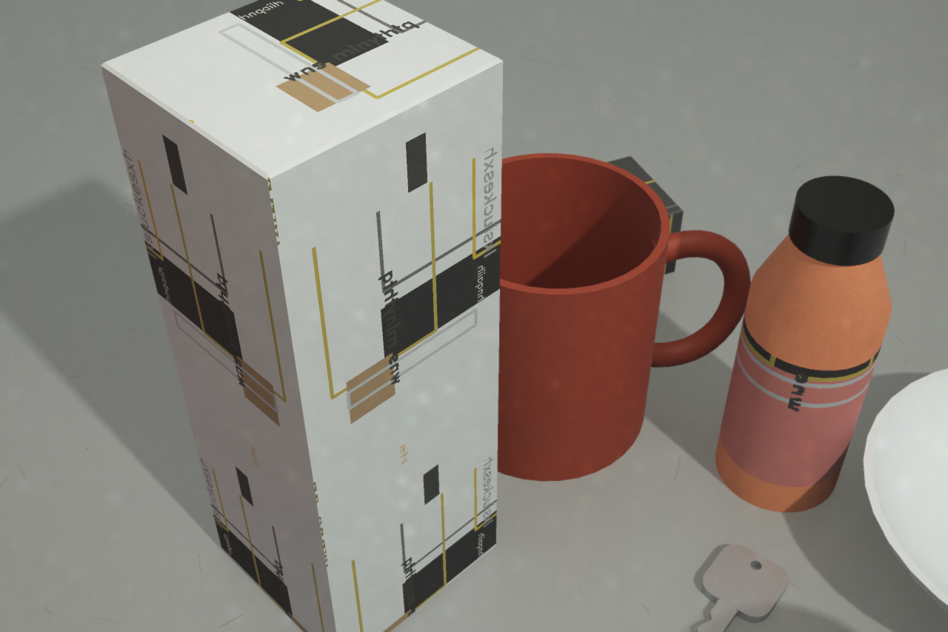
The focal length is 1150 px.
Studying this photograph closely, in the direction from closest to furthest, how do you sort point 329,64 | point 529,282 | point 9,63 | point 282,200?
point 282,200
point 329,64
point 529,282
point 9,63

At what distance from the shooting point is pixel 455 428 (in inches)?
13.84

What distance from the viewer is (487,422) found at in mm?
364

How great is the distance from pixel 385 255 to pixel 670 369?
0.735 feet

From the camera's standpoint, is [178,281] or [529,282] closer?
[178,281]

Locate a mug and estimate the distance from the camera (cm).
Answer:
(594, 331), 38.6 cm

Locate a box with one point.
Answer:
[329, 291]

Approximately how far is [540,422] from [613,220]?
0.084m

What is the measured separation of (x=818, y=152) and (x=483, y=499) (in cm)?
31.2

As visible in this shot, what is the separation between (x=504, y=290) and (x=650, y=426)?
0.370 ft

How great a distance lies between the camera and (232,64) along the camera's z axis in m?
0.279

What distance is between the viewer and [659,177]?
22.95 inches

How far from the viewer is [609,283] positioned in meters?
0.377

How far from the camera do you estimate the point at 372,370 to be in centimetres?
30.6

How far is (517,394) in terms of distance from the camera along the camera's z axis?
0.407 m

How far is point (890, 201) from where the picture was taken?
35.8 cm

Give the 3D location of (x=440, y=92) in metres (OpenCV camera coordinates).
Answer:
(-0.008, -0.053, 0.270)

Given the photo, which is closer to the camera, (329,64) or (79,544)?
(329,64)

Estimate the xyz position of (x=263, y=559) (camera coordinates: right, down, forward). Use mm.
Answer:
(-70, 81, 381)
